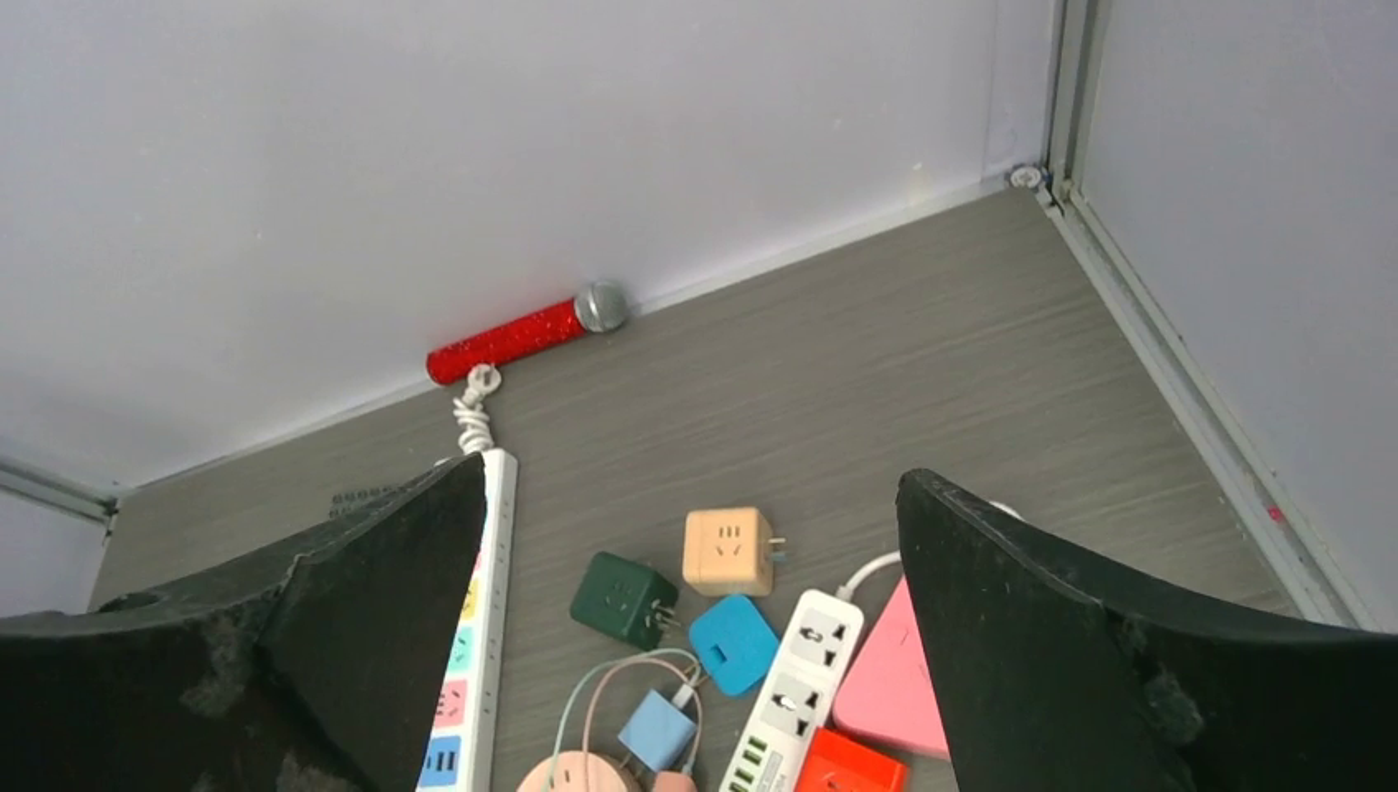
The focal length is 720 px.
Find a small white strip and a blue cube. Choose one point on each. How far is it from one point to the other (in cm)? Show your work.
Small white strip: pixel (792, 693), depth ≈ 49.2 cm
Blue cube: pixel (732, 641), depth ≈ 53.6 cm
Difference in the image plane ≈ 4.5 cm
Depth difference = 53.6 - 49.2 = 4.4 cm
Total distance = √(difference in the image plane² + depth difference²) = √(4.5² + 4.4²) = 6.3 cm
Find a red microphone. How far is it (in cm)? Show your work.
Pixel: (528, 335)
Opposite edges: (426, 364), (627, 299)
Size in the image = √((627 - 426)² + (364 - 299)²) = 211 px
Real size ≈ 23.3 cm
Depth = focal length · real size / size in the image = 720 · 23.3 / 211 = 79.5 cm
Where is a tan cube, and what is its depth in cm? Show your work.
Pixel: (731, 550)
Opposite edges: (683, 551), (772, 551)
Size in the image = 772 - 683 = 89 px
Real size ≈ 6.7 cm
Depth = focal length · real size / size in the image = 720 · 6.7 / 89 = 54.2 cm
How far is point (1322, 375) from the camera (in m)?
0.437
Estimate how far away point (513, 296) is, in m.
0.734
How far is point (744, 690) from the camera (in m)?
0.516
